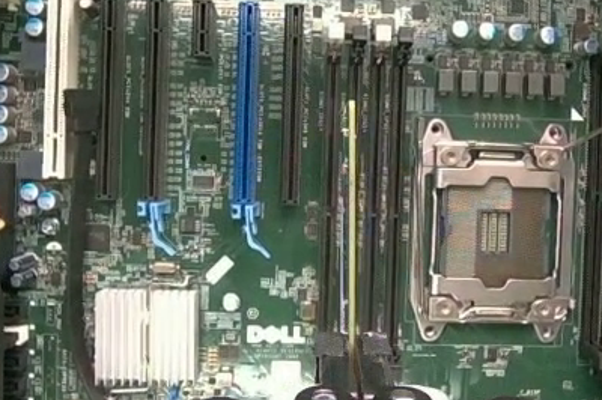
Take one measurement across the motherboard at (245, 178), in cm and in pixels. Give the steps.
Real span: about 26.1 cm
Edges: (23, 185), (596, 167)
Span in pixels = sqrt((596 - 23)^2 + (185 - 167)^2) = 573 px
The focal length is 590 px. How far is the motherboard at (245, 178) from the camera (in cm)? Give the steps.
Depth = focal length * real span / span in pixels = 590 * 26.1 / 573 = 26.9 cm
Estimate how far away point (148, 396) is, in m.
0.27
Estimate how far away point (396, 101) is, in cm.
27.3
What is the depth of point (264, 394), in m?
0.27
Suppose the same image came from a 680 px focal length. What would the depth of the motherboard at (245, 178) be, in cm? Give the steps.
Depth = focal length * real span / span in pixels = 680 * 26.1 / 573 = 31.0 cm
